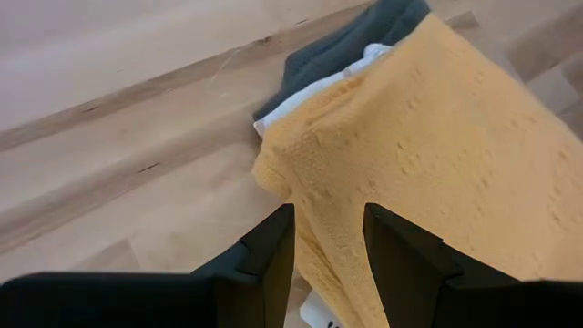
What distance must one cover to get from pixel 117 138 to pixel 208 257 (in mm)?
93

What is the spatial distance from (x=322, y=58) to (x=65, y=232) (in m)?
0.194

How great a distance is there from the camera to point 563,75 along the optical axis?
0.952 ft

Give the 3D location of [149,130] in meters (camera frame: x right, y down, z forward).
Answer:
(-0.093, -0.023, 0.189)

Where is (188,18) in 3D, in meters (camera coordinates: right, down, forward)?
(-0.078, -0.109, 0.214)

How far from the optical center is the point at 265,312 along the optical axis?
0.061m

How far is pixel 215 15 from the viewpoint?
0.220 meters

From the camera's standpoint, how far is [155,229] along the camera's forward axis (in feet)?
0.575

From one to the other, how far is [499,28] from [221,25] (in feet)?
0.878

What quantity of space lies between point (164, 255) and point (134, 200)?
38 mm

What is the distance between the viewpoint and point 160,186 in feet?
0.597

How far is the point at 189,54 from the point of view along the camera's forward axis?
0.208 m

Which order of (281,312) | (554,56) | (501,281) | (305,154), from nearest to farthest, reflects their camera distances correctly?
(501,281)
(281,312)
(305,154)
(554,56)

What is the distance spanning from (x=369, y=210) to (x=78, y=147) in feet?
0.578

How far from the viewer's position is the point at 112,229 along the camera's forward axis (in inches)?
6.69

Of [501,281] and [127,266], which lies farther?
[127,266]

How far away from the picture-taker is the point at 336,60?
0.690 feet

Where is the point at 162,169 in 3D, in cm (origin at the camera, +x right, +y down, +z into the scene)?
(-8.3, 0.1, 18.5)

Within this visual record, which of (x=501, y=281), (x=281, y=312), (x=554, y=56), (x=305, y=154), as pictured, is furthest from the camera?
(x=554, y=56)

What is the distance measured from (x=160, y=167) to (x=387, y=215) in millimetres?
147

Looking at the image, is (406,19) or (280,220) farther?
(406,19)

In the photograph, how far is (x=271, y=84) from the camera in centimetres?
21.7

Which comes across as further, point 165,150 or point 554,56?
point 554,56
